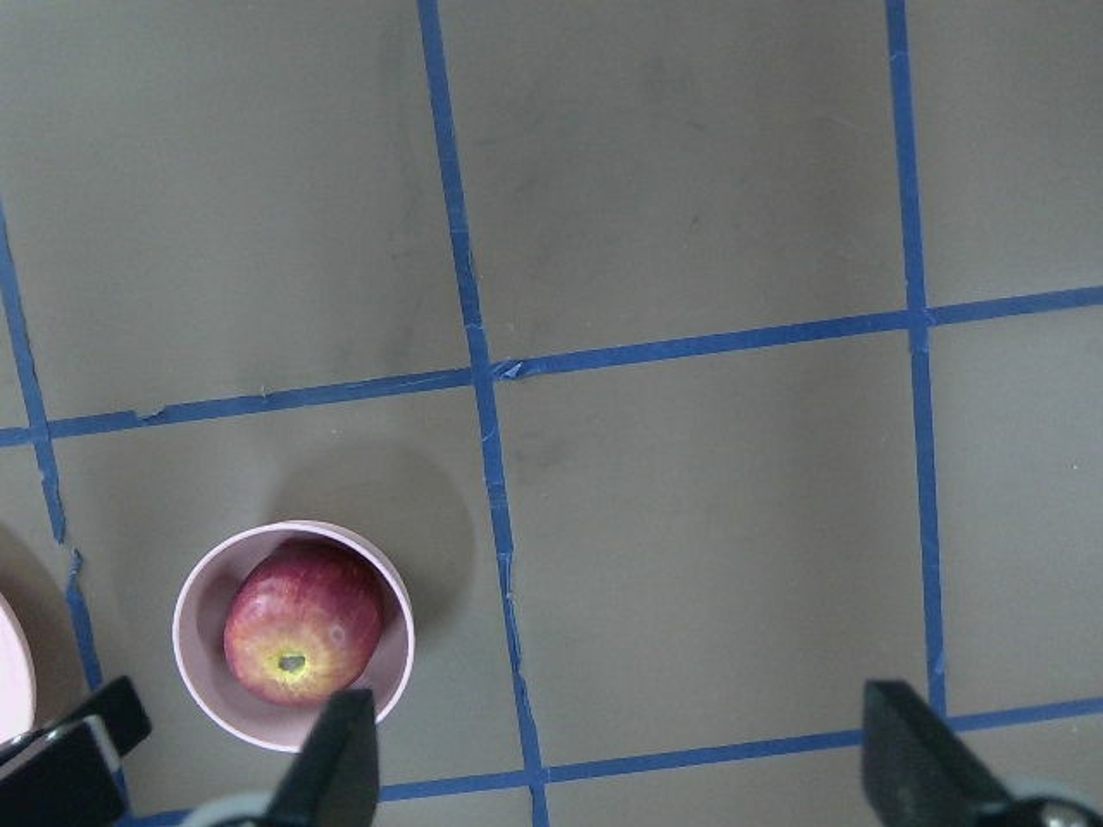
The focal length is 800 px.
<question>Is the apple less than 2 inches wide? True or false?</question>
<answer>False.</answer>
<question>the spot where the apple at pixel (x=304, y=621) is: what camera-relative move (left/right, up/down, forward/back) gets the bowl at pixel (x=259, y=722) there?</question>
<answer>1.3 inches right, 2.4 inches up, 1.3 inches back.</answer>
